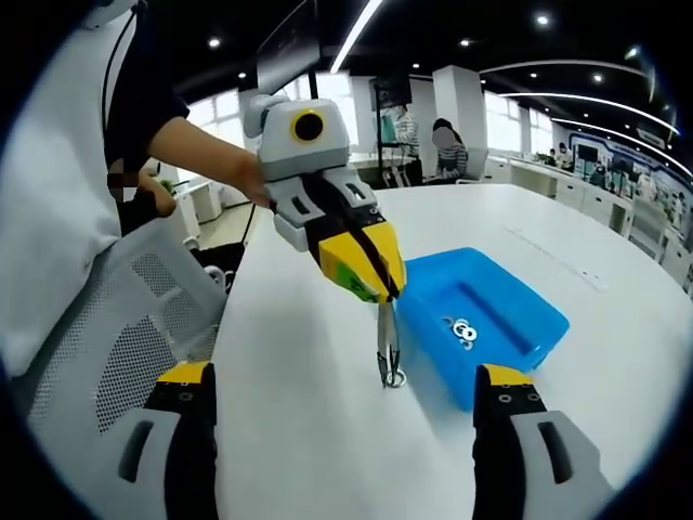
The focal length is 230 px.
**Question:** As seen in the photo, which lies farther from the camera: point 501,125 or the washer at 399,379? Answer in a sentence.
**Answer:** In terms of distance to the camera, between point 501,125 and the washer at 399,379 the larger belongs to point 501,125.

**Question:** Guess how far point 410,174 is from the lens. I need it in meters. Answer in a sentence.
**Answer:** From the viewpoint of this photo, point 410,174 is 2.35 m away.

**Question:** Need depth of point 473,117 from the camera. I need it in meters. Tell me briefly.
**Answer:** The camera is separated from point 473,117 by 3.18 m.

